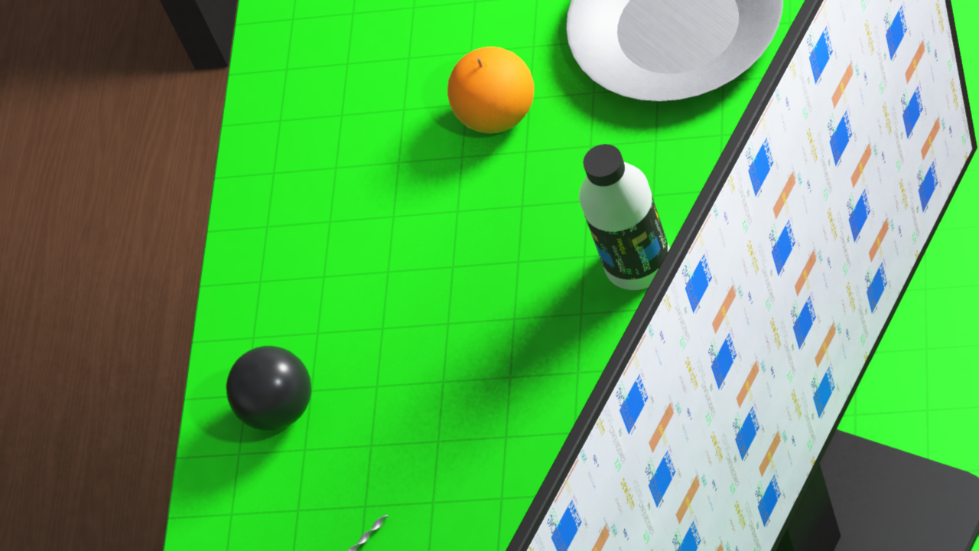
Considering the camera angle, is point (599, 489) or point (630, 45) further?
point (630, 45)

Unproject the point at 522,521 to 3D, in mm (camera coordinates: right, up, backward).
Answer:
(19, -139, -1766)

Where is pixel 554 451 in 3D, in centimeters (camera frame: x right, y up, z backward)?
(4.9, -13.5, -239.0)

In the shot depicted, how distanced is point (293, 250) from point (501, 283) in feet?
0.603

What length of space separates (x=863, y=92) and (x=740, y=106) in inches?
19.46

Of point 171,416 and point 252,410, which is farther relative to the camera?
point 171,416

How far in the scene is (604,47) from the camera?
258.3cm

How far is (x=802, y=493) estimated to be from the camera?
7.060ft

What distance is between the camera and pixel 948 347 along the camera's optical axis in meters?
2.360

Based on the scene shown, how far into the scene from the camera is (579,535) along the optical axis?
5.985ft

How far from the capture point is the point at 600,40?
2.587 meters

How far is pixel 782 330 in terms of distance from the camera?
2027mm

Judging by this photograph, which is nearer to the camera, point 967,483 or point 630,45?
point 967,483

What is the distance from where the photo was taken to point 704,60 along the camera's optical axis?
8.391 feet

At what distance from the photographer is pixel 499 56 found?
8.318 feet

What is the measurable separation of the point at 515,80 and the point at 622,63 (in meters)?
0.100

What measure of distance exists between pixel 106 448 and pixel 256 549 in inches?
45.22

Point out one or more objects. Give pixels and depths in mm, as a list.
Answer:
- ball (268, 388): 2410 mm
